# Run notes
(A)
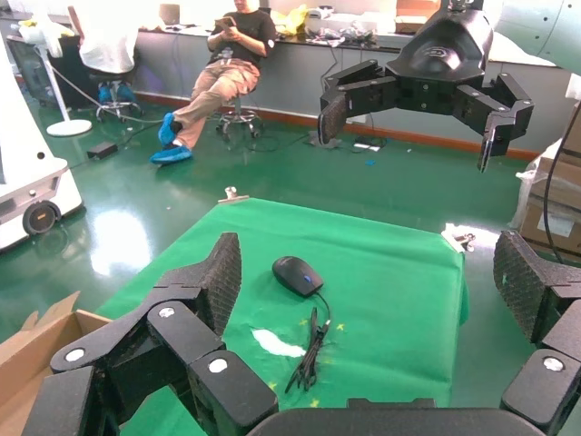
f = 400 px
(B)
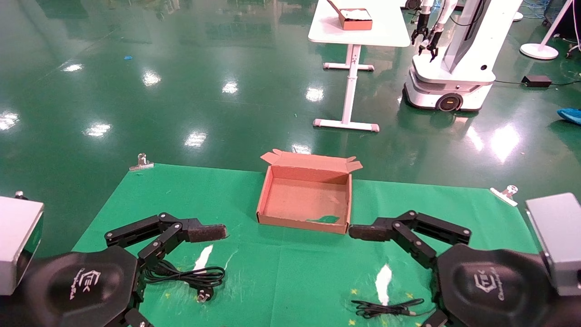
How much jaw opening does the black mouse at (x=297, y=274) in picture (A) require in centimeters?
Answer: 5.8 centimetres, roughly.
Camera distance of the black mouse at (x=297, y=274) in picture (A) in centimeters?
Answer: It's roughly 72.2 centimetres from the lens.
